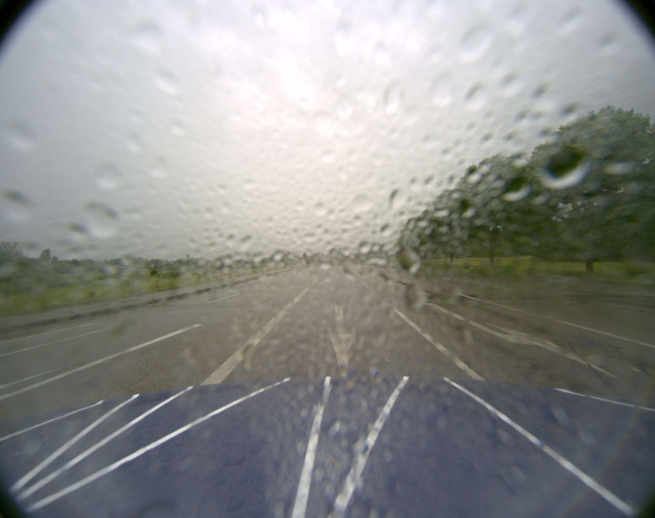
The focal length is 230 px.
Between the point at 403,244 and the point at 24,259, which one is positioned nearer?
the point at 24,259

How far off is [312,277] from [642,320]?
63.4 ft

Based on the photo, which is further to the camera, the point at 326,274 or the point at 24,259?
the point at 24,259

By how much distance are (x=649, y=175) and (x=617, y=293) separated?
7951 mm

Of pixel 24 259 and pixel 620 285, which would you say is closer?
pixel 620 285

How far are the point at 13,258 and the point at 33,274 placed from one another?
103 inches

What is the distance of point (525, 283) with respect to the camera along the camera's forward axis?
14.4 meters

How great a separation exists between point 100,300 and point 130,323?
5.28m

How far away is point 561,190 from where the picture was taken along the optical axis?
14625 millimetres

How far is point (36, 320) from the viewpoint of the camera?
7.87 meters

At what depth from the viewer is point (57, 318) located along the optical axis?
27.0 ft

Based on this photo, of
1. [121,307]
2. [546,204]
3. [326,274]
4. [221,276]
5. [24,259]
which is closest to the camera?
[121,307]

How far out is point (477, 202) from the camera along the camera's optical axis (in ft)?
75.2

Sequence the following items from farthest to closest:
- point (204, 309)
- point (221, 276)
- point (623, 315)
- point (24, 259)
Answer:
point (24, 259)
point (221, 276)
point (204, 309)
point (623, 315)

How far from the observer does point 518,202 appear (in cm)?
1681

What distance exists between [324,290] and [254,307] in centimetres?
459

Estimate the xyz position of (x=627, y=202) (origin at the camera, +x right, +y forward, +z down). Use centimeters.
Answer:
(1806, 1392, -359)

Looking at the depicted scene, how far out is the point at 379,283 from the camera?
15.3 m

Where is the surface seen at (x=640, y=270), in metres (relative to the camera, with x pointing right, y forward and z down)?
(31.71, 23.40, 0.88)

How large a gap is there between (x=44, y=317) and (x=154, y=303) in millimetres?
3251

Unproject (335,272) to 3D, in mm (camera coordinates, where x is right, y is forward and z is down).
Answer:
(899, 29715, 1366)

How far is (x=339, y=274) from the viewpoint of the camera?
25.4 m

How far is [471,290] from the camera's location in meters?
11.4
